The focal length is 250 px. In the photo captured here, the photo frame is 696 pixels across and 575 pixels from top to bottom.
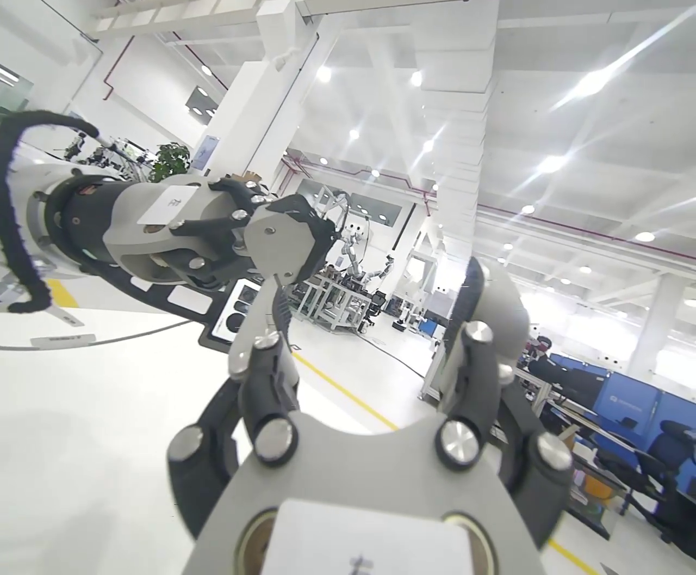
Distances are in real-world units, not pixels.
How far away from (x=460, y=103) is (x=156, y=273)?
4.936 meters

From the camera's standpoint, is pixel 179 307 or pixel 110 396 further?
pixel 110 396

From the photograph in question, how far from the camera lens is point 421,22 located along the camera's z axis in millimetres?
3343

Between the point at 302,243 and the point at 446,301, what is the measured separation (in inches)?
278.75

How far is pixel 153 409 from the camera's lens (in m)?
0.373

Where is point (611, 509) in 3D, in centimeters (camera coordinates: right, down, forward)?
(207.5, 205.4, 205.3)

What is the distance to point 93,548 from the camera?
0.673 ft

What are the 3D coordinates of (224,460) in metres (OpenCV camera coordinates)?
(-0.038, 0.050, 0.063)

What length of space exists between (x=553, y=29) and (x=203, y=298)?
4933mm

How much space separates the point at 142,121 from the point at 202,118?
125.0 centimetres

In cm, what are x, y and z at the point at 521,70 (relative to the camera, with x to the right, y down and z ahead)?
(228.3, -296.6, 363.1)

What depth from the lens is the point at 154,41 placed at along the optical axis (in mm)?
5683

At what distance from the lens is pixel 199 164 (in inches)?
162.72

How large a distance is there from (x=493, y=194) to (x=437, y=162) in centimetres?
175.9

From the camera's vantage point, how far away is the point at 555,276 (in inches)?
263.28

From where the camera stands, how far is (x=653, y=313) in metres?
4.962

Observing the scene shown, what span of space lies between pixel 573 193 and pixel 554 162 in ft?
2.768

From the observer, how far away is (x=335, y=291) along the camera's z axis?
172.14 inches

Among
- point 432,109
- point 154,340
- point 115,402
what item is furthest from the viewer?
point 432,109

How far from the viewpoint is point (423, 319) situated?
6.825 metres

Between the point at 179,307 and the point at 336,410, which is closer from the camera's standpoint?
the point at 179,307

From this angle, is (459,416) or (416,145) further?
(416,145)

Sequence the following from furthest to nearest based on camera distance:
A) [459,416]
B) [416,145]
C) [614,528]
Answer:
1. [416,145]
2. [614,528]
3. [459,416]
